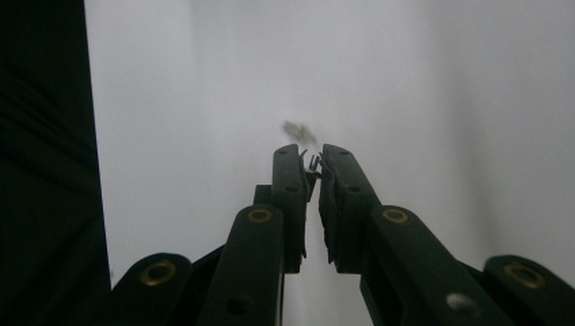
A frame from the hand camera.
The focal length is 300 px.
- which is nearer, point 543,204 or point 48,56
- point 543,204
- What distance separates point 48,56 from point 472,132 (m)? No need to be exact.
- 0.29 m
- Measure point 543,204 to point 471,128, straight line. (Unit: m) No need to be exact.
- 0.05 m
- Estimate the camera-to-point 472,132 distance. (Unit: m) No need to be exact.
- 0.14 m
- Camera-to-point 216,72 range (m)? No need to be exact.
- 0.16 m
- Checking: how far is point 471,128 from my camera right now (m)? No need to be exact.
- 0.14 m
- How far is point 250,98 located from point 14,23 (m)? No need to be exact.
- 0.22 m
